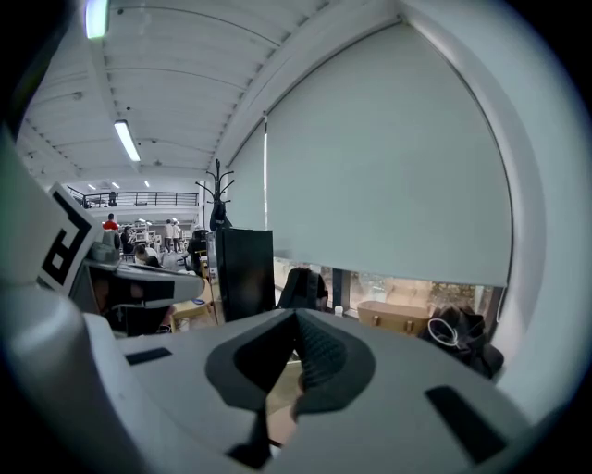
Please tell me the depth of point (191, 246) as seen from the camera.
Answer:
204.7 cm
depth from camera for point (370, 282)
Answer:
102.1 cm
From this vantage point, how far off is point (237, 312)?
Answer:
76.9 cm
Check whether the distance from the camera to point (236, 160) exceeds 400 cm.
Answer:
No
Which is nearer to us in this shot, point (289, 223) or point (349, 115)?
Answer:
Point (349, 115)
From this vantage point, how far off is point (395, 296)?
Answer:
80.6 cm
